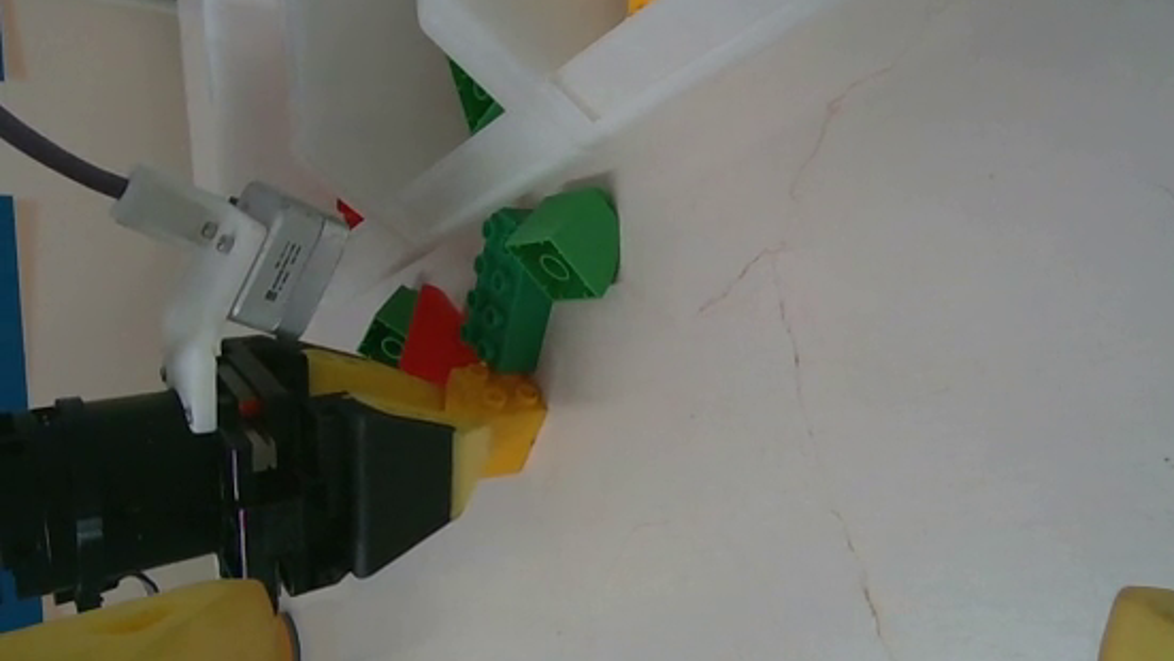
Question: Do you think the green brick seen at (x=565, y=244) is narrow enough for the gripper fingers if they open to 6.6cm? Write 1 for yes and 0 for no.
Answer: 1

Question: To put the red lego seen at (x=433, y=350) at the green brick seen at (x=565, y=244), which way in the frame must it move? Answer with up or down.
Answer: Up.

